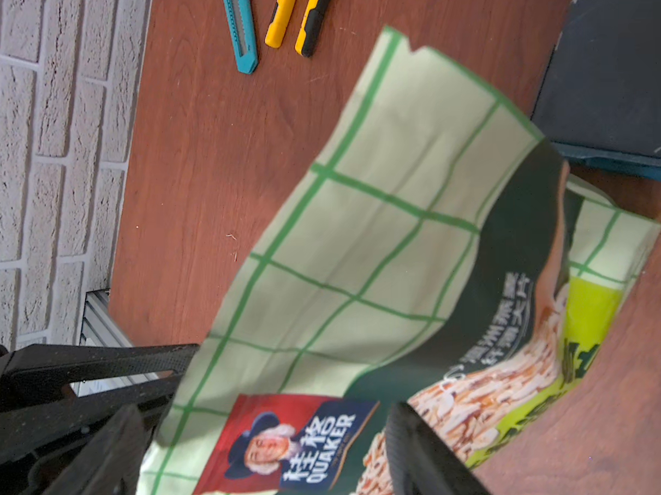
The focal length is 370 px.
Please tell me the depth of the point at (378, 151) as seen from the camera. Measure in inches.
That's 2.7 in.

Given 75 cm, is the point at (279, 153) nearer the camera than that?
yes

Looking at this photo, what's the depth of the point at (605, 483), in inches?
About 9.2 in.

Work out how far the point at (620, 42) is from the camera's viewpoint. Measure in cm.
Its depth is about 18.0 cm.

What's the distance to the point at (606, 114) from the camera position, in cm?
That's 18.4 cm.

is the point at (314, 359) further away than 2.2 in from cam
yes

